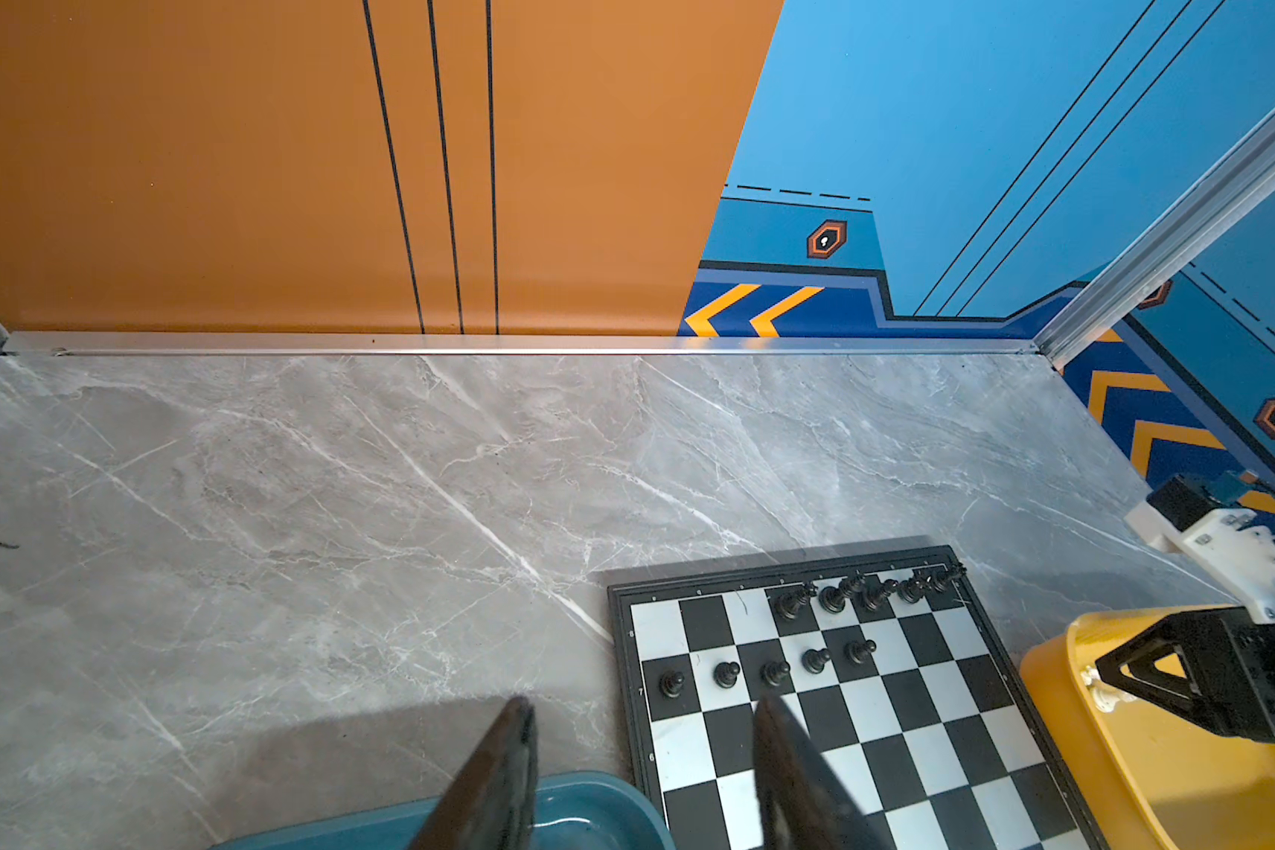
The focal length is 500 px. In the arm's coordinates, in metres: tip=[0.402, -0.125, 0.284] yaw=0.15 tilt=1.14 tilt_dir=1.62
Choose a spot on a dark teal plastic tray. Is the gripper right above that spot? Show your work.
Dark teal plastic tray: pixel (596, 820)
Spot straight below the gripper: (543, 817)
Offset right in the image ≈ 0.030 m
Offset up in the image ≈ -0.003 m
Image right, in the arm's axes = (cos(yaw), sin(yaw)) = (cos(0.15), sin(0.15)) = (0.989, 0.149)
Image up, in the arm's axes = (-sin(yaw), cos(yaw)) = (-0.149, 0.989)
Move = offset right × image right + offset up × image up = 0.030 × (0.989, 0.149) + (-0.003) × (-0.149, 0.989) = (0.030, 0.002) m
Goal = tip + move = (0.402, -0.125) + (0.030, 0.002) = (0.432, -0.123) m
Distance to move = √(0.030² + 0.002²) = 0.030 m
Lined up (within 0.02 m)? 0.030 ≥ 0.02, so no
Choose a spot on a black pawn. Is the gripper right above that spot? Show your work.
Black pawn: pixel (725, 674)
Spot straight below the gripper: (543, 817)
Offset right in the image ≈ 0.112 m
Offset up in the image ≈ 0.072 m
Image right, in the arm's axes = (cos(yaw), sin(yaw)) = (cos(0.15), sin(0.15)) = (0.989, 0.149)
Image up, in the arm's axes = (-sin(yaw), cos(yaw)) = (-0.149, 0.989)
Move = offset right × image right + offset up × image up = 0.112 × (0.989, 0.149) + 0.072 × (-0.149, 0.989) = (0.100, 0.088) m
Goal = tip + move = (0.402, -0.125) + (0.100, 0.088) = (0.502, -0.037) m
Distance to move = √(0.100² + 0.088²) = 0.133 m
Lined up (within 0.02 m)? 0.133 ≥ 0.02, so no
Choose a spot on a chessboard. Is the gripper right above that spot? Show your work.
Chessboard: pixel (894, 677)
Spot straight below the gripper: (543, 817)
Offset right in the image ≈ 0.247 m
Offset up in the image ≈ 0.077 m
Image right, in the arm's axes = (cos(yaw), sin(yaw)) = (cos(0.15), sin(0.15)) = (0.989, 0.149)
Image up, in the arm's axes = (-sin(yaw), cos(yaw)) = (-0.149, 0.989)
Move = offset right × image right + offset up × image up = 0.247 × (0.989, 0.149) + 0.077 × (-0.149, 0.989) = (0.233, 0.113) m
Goal = tip + move = (0.402, -0.125) + (0.233, 0.113) = (0.635, -0.012) m
Distance to move = √(0.233² + 0.113²) = 0.259 m
Lined up (within 0.02 m)? 0.259 ≥ 0.02, so no
